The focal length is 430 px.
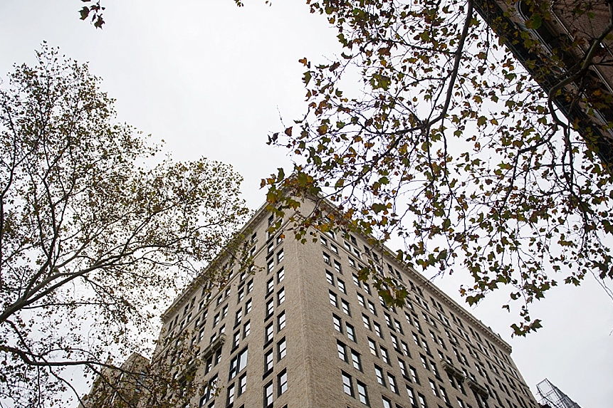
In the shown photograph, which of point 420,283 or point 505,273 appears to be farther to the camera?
point 420,283

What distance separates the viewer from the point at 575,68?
29.3 feet

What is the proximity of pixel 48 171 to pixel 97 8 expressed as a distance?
33.9 feet

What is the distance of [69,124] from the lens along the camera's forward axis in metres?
18.2

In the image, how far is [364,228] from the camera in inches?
420

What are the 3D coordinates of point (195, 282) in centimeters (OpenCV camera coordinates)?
(-513, 361, 1982)

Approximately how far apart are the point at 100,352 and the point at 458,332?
4552 centimetres

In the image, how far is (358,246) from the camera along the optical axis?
46.6 metres

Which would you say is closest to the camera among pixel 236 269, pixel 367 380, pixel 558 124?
pixel 558 124

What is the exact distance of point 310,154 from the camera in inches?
407

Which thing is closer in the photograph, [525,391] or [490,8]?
[490,8]

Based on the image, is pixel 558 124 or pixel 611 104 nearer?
pixel 558 124

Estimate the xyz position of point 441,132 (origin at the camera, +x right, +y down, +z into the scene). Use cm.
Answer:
(315, -168, 1013)

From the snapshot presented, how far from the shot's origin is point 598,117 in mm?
15576

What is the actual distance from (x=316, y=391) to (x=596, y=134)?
59.5 ft

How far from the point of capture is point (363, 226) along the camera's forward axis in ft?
35.2

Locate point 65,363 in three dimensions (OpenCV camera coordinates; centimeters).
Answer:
(-750, 495, 1328)

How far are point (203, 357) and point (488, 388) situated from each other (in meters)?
29.5

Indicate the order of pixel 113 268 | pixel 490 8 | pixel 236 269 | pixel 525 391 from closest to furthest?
pixel 490 8
pixel 113 268
pixel 236 269
pixel 525 391

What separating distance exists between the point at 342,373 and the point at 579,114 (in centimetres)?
1924

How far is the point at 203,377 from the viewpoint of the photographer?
35.2m

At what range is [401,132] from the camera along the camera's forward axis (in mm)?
9565

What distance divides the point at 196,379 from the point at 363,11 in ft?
108
